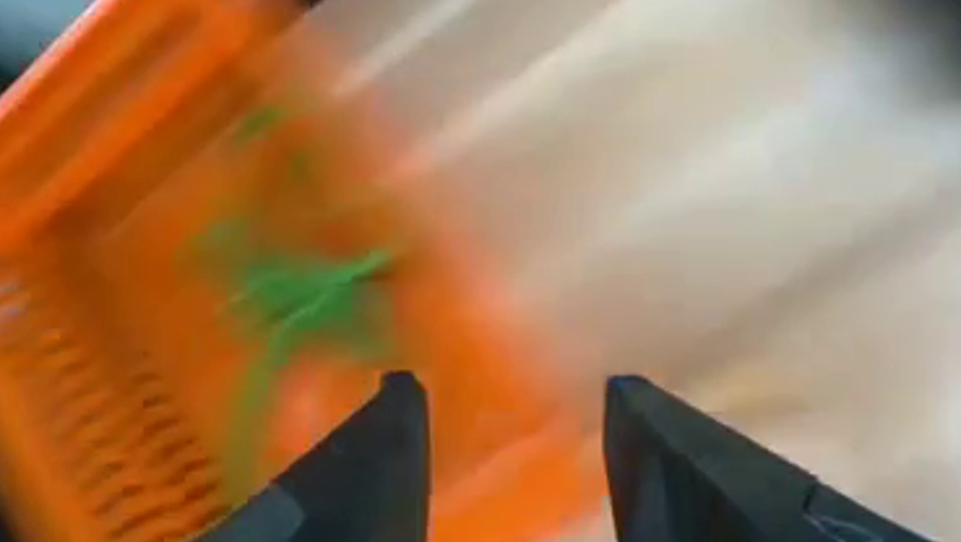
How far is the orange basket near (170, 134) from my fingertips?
16.1 cm.
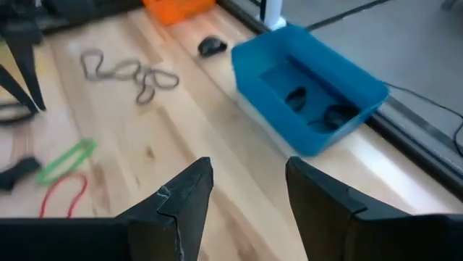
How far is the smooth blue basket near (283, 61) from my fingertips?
33.7 cm.
